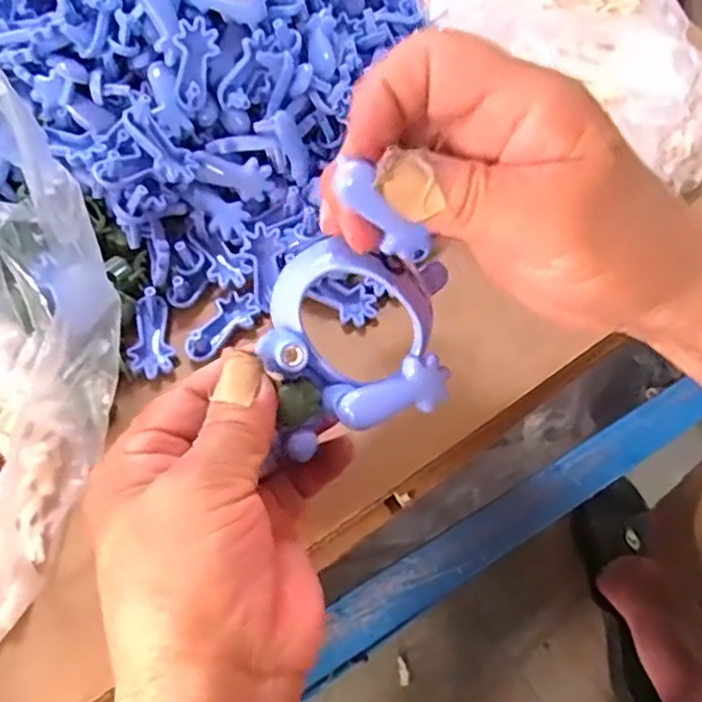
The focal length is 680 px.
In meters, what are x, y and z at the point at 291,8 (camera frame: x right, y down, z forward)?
(-0.028, -0.162, 0.319)

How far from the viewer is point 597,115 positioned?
0.614 ft

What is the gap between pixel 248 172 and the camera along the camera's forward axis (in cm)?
31.6

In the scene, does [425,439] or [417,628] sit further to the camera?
[417,628]

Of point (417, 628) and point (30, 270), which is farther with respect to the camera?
point (417, 628)

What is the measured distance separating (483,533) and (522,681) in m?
0.451

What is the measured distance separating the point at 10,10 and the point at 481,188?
0.825 ft

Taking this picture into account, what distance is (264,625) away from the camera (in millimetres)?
181

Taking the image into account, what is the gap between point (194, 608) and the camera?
0.172 m

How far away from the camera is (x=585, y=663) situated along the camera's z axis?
66.5cm

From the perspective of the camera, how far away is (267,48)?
1.030 feet

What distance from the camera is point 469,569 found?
0.293 m

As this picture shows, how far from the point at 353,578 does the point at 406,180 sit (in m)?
0.253

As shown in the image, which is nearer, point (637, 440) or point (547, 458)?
point (637, 440)

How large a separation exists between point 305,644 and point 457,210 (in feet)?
0.435

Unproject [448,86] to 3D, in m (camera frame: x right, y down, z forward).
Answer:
(0.028, -0.075, 0.191)

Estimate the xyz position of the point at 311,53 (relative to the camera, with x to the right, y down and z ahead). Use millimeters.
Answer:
(-19, -142, 322)

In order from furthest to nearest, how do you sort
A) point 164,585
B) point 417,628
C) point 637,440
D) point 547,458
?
point 417,628, point 547,458, point 637,440, point 164,585

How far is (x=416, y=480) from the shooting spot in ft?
0.981

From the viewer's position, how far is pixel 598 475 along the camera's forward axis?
0.315 meters

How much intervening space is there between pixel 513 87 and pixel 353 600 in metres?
0.205

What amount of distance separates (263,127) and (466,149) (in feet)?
0.454

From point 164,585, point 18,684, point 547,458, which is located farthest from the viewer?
point 547,458
